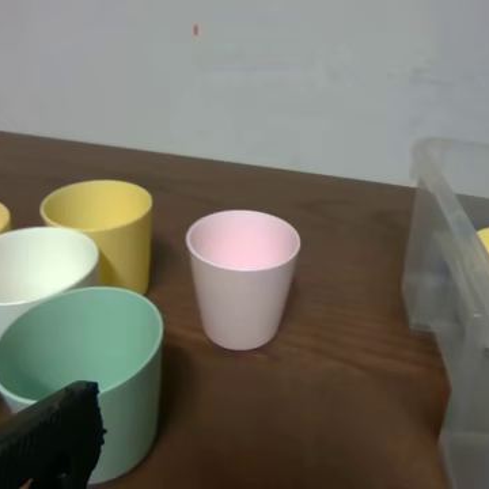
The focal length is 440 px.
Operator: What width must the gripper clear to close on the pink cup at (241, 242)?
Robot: It measures about 65 mm.
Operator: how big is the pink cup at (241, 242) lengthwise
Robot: It's 104 mm long.
